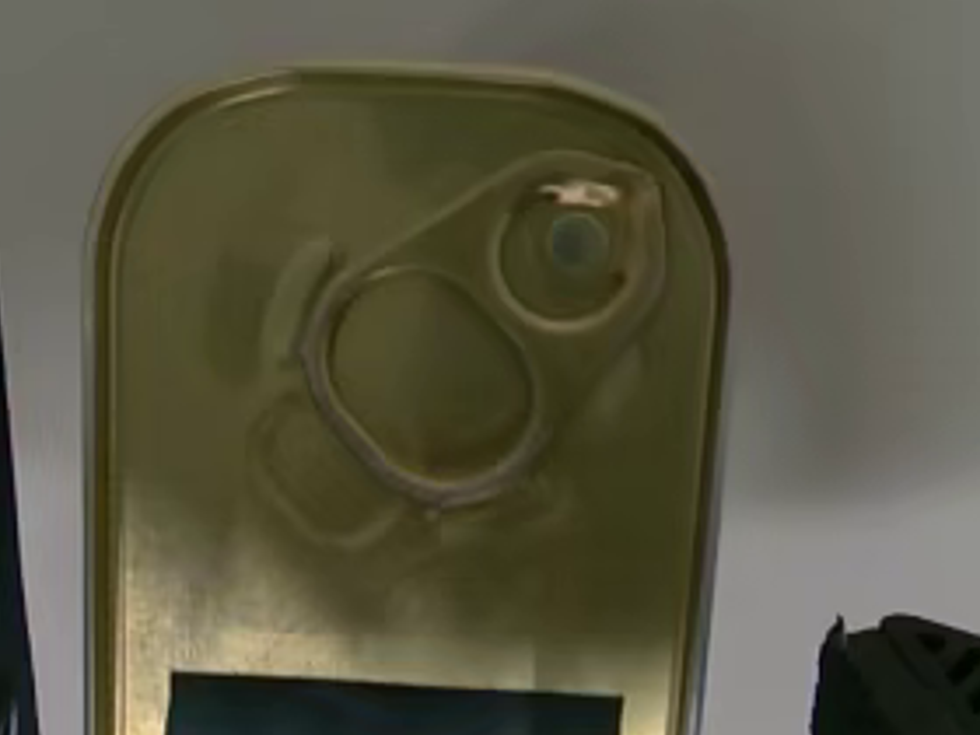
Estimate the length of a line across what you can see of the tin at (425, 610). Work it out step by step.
True span ≈ 5.8 cm
Opposite edges: (84, 590), (706, 627)
Span in the image = √((706 - 84)² + (627 - 590)²) = 623 px
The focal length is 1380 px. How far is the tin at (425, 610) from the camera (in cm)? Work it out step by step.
Distance = focal length · true span / span in the image = 1380 · 5.8 / 623 = 12.8 cm
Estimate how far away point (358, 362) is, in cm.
12.3
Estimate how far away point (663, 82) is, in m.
0.16
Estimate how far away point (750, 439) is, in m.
0.17
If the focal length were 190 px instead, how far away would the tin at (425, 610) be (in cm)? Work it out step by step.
Distance = focal length · true span / span in the image = 190 · 5.8 / 623 = 1.8 cm
